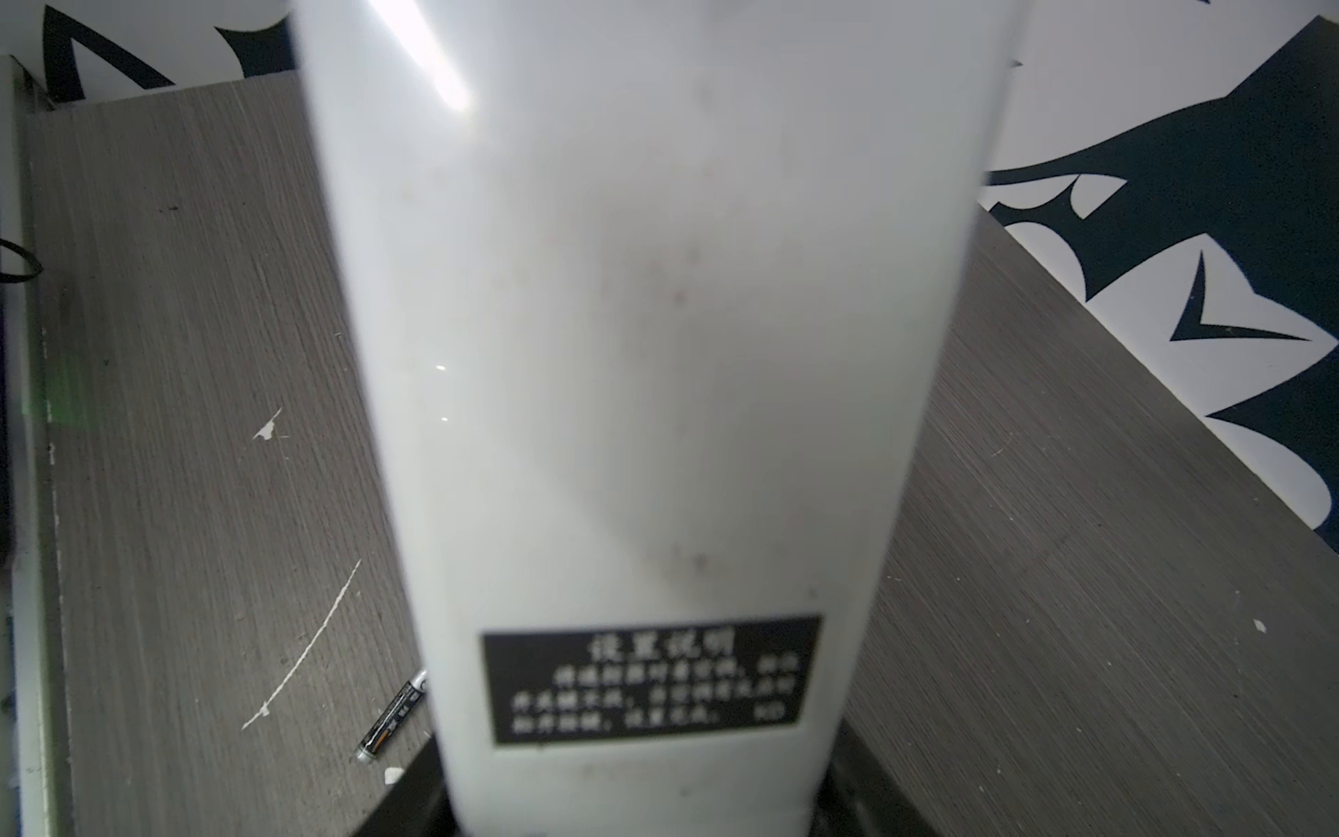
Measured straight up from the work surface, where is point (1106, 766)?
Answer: about 0 millimeters
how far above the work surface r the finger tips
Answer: about 166 millimeters
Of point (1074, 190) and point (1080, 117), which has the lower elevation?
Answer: point (1074, 190)
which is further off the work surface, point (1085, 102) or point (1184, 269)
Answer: point (1085, 102)
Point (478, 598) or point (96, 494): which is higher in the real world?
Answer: point (478, 598)
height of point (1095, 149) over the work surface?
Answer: about 64 millimeters
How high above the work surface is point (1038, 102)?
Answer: about 64 millimeters
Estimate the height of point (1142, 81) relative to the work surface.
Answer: about 108 millimeters
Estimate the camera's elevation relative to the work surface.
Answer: about 272 millimeters
